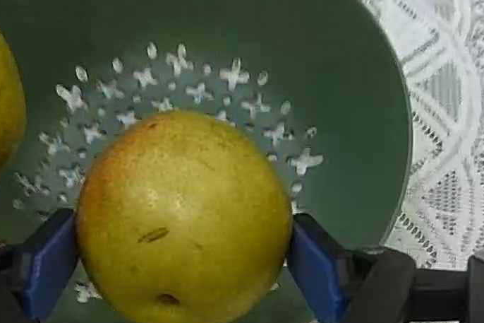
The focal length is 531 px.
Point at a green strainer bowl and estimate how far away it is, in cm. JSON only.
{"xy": [369, 73], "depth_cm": 21.1}
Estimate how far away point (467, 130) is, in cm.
26.7
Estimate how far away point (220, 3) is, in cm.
26.3
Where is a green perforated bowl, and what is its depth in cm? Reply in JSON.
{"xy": [334, 45], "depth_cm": 22.8}
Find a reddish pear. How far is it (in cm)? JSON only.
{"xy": [185, 222], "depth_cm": 11.5}
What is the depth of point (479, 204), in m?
0.244
